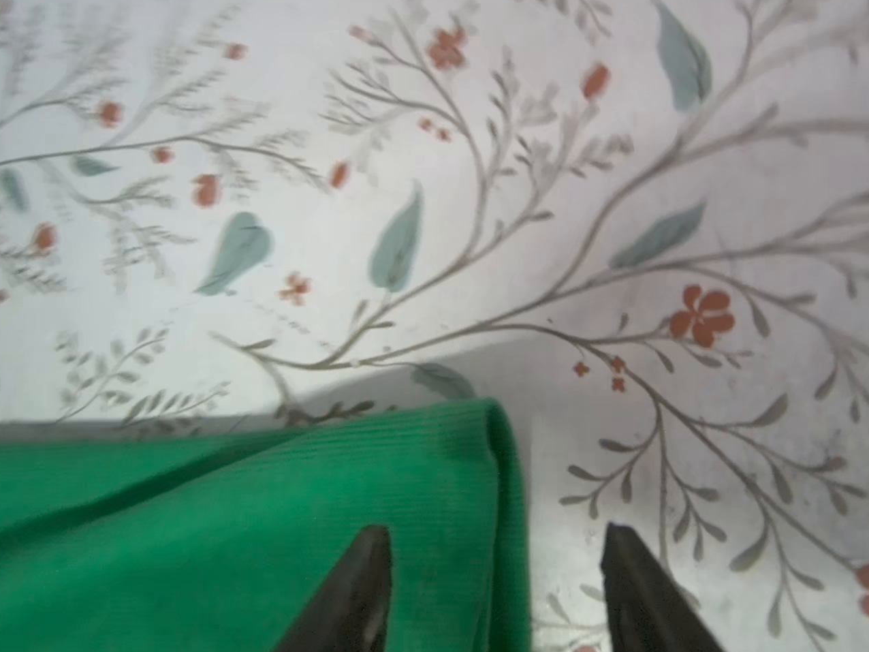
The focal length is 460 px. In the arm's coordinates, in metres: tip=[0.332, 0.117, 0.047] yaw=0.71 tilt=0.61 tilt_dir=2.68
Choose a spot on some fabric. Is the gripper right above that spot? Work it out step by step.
Fabric: pixel (64, 576)
Where the gripper would land: (525, 495)
Gap right in the picture ~ -0.152 m
Gap up in the picture ~ -0.031 m
Picture right, in the arm's axes = (cos(yaw), sin(yaw)) = (cos(0.71), sin(0.71)) = (0.758, 0.652)
Picture up, in the arm's axes = (-sin(yaw), cos(yaw)) = (-0.652, 0.758)
Move = gap right * picture right + gap up * picture up = -0.152 * (0.758, 0.652) + (-0.031) * (-0.652, 0.758) = (-0.095, -0.123) m
Target = tip + move = (0.332, 0.117) + (-0.095, -0.123) = (0.237, -0.006) m
Length of the move = sqrt((-0.095)**2 + (-0.123)**2) = 0.155 m
Lined up (within 0.02 m)? 0.155 >= 0.02, so no
